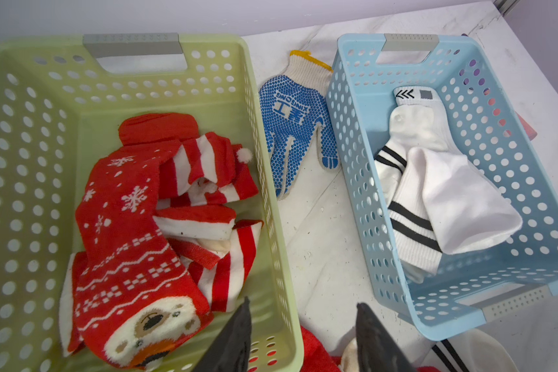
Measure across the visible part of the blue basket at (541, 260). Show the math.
Real span ≈ 29.6 cm
Opposite edges: (382, 34), (497, 318)
Span in pixels = √((497 − 382)² + (318 − 34)²) = 306 px
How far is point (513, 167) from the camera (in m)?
0.27
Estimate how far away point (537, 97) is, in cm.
41.7
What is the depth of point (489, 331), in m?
0.27
